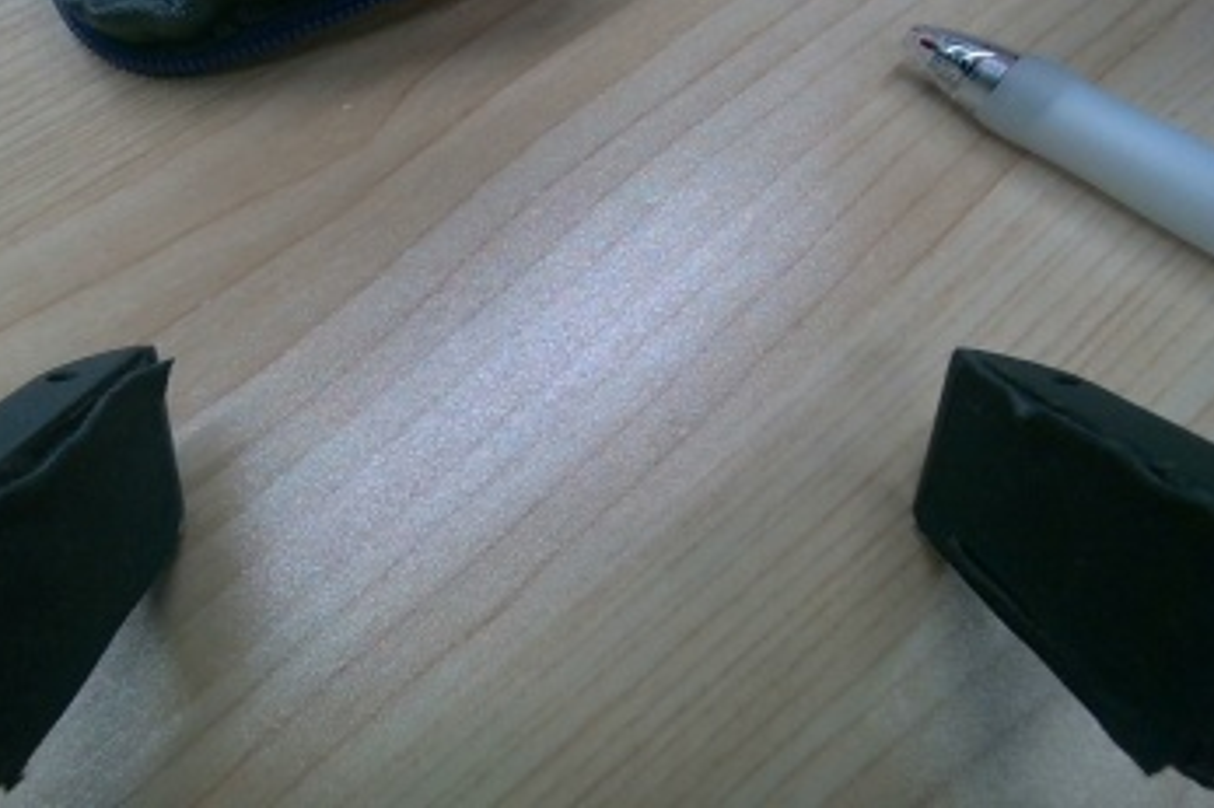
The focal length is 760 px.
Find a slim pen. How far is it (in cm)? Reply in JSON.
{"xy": [1142, 159], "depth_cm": 10.9}
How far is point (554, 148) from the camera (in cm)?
11.9
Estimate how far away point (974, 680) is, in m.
0.090
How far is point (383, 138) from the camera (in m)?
0.119
